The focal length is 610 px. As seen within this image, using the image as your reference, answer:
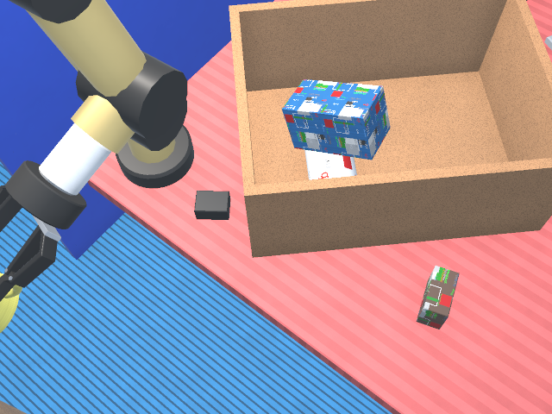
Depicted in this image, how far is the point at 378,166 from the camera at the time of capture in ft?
2.961

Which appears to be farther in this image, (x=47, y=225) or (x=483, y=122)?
(x=483, y=122)

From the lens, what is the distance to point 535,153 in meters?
0.814

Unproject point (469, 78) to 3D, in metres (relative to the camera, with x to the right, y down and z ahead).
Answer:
(0.309, -0.206, 0.979)

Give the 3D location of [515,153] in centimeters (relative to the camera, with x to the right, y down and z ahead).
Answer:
(34.2, -7.7, 87.6)

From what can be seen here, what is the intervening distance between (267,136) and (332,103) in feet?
0.595

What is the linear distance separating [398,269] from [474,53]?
1.219ft

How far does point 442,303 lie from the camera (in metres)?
0.748

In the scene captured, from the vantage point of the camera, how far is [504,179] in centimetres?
71.5

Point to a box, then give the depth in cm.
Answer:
(337, 118), 75.8 cm

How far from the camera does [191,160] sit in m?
0.900

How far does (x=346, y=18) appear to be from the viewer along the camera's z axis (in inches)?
33.77

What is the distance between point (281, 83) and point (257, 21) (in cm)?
13.8

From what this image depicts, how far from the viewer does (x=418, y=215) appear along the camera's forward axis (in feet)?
2.538

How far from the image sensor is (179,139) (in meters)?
0.894

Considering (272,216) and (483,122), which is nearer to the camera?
(272,216)

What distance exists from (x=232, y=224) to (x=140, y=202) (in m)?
0.140

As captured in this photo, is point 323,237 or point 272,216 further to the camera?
point 323,237
